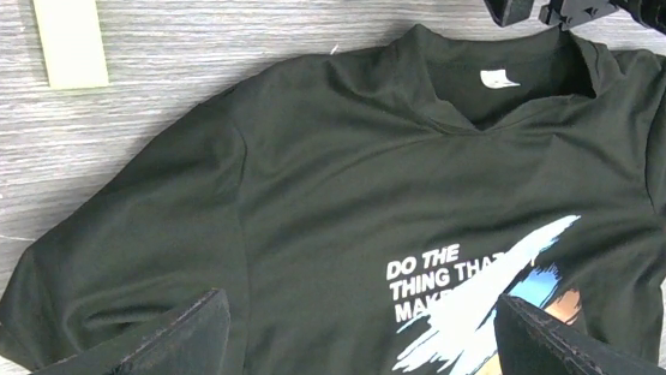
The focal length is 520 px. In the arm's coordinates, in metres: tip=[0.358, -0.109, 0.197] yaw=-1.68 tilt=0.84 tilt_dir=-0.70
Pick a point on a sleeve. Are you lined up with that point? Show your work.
Sleeve: at (147, 248)
Where the gripper would land if lowered straight down: (205, 218)
Error right in the picture ≈ -0.033 m
Error up in the picture ≈ -0.011 m
Picture right, in the arm's axes = (cos(yaw), sin(yaw)) = (cos(-1.68), sin(-1.68)) = (-0.109, -0.994)
Picture up, in the arm's axes = (-sin(yaw), cos(yaw)) = (0.994, -0.109)
Move = error right × picture right + error up × picture up = -0.033 × (-0.109, -0.994) + (-0.011) × (0.994, -0.109) = (-0.007, 0.034) m
Goal = tip + move = (0.358, -0.109) + (-0.007, 0.034) = (0.351, -0.075) m
Distance to move = √((-0.007)² + 0.034²) = 0.035 m
Lined up (within 0.02 m)? 0.035 ≥ 0.02, so no
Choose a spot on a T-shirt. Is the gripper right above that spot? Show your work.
T-shirt: at (426, 173)
Where the gripper would land if lowered straight down: (205, 218)
Error right in the picture ≈ 0.163 m
Error up in the picture ≈ 0.016 m
Picture right, in the arm's axes = (cos(yaw), sin(yaw)) = (cos(-1.68), sin(-1.68)) = (-0.109, -0.994)
Picture up, in the arm's axes = (-sin(yaw), cos(yaw)) = (0.994, -0.109)
Move = error right × picture right + error up × picture up = 0.163 × (-0.109, -0.994) + 0.016 × (0.994, -0.109) = (-0.002, -0.164) m
Goal = tip + move = (0.358, -0.109) + (-0.002, -0.164) = (0.356, -0.273) m
Distance to move = √((-0.002)² + (-0.164)²) = 0.164 m
Lined up (within 0.02 m)? 0.164 ≥ 0.02, so no
